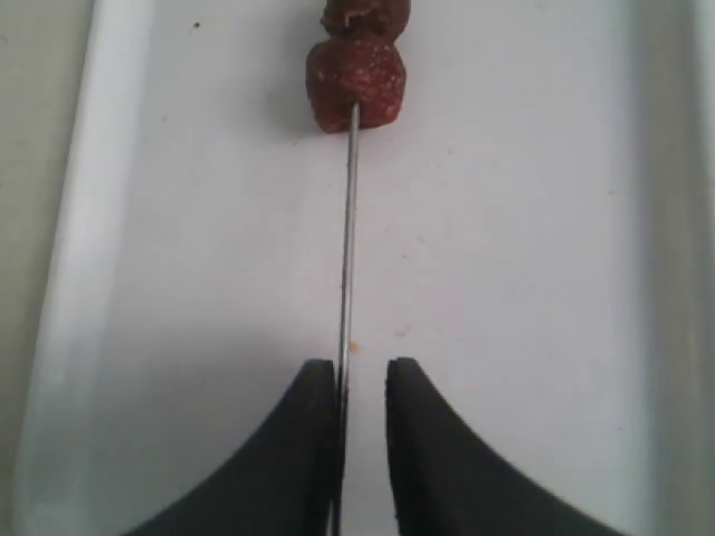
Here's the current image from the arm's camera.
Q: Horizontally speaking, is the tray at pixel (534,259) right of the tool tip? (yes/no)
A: Yes
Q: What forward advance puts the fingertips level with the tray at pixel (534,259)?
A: Approx. 2.7 centimeters.
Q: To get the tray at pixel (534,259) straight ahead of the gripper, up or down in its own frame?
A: Up.
